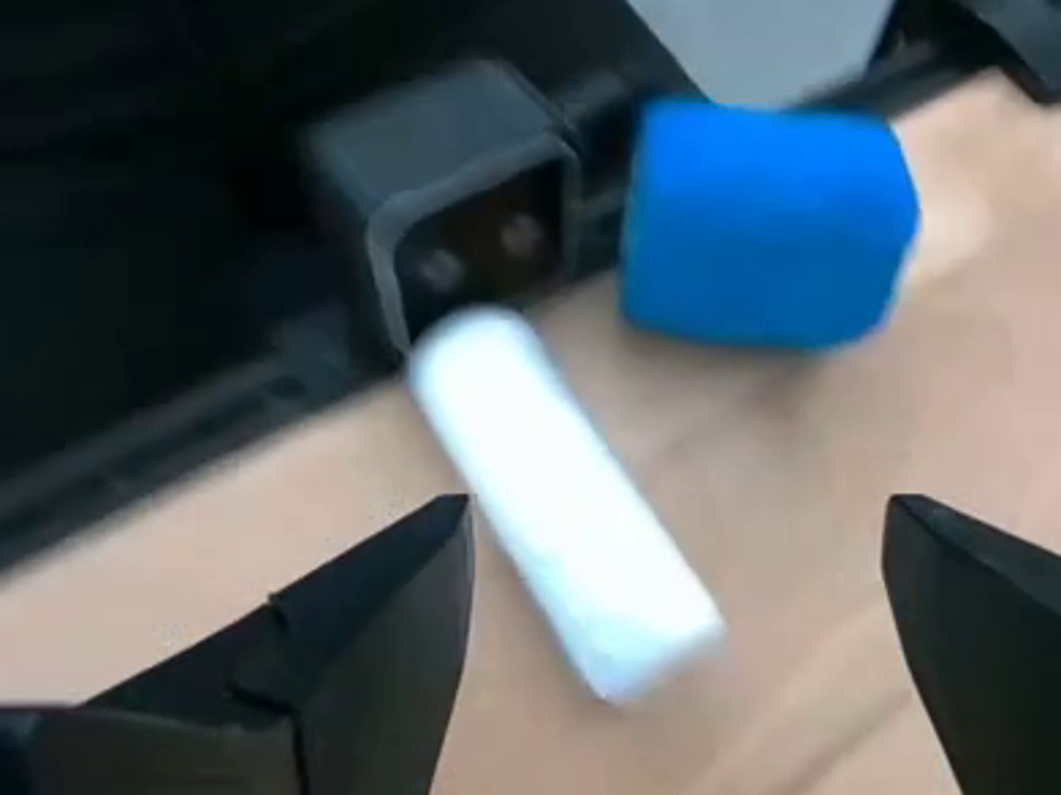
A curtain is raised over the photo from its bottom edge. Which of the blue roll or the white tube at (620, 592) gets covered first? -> the white tube
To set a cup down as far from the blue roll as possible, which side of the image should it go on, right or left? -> left
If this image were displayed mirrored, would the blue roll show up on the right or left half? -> left
